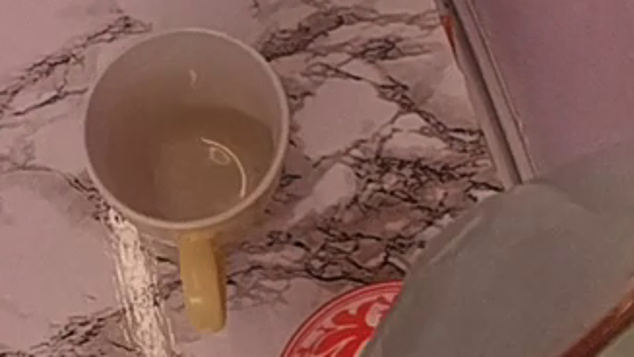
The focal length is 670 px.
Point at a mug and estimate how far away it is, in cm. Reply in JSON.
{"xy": [187, 113], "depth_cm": 31.2}
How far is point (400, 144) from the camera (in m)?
0.363
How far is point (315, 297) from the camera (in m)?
0.331
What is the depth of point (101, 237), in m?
0.329
